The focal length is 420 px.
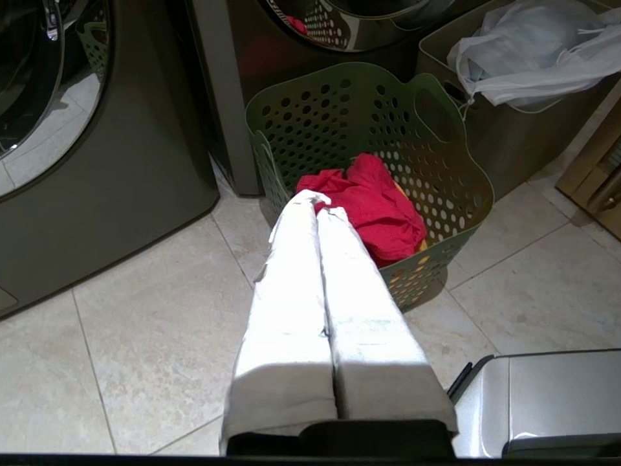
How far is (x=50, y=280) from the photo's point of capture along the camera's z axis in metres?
0.787

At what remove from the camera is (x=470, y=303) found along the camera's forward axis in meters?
0.833

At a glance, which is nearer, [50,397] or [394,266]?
[394,266]

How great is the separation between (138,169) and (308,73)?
34.9 cm

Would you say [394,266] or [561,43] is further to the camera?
[561,43]

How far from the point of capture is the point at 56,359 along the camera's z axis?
2.489 ft

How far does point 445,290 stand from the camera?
849 millimetres

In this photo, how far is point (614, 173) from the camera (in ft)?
2.594

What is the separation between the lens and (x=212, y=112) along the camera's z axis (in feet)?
2.586

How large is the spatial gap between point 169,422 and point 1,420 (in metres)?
0.305

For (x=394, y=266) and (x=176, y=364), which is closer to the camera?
(x=394, y=266)

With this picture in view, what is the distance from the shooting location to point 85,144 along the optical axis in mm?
634

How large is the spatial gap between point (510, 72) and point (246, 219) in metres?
0.576

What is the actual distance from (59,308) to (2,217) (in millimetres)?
260

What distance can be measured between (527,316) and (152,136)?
760 millimetres

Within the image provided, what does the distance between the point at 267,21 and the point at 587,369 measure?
0.637 meters

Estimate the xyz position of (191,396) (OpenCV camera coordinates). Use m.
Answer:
(-0.212, 0.290, 0.728)

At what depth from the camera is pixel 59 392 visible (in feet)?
2.382

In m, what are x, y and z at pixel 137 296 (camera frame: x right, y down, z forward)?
(-0.357, 0.129, 0.836)

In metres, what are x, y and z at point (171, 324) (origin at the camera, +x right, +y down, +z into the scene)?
(-0.273, 0.179, 0.803)

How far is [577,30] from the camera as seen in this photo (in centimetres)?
77.1
